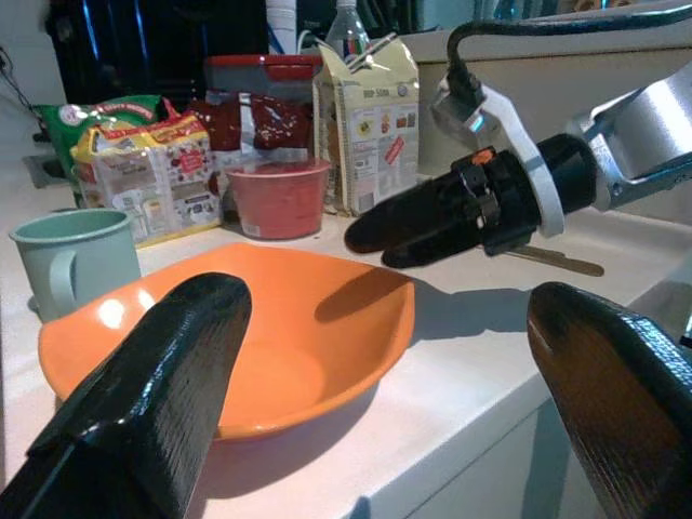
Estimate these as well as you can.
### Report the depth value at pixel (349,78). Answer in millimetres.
Maybe 561 mm.

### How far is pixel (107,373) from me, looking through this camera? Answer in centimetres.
About 6.3 cm.

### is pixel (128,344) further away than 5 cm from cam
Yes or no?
yes

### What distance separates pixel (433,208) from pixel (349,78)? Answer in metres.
Around 0.380 m, point to point.

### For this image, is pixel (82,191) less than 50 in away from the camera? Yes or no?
yes

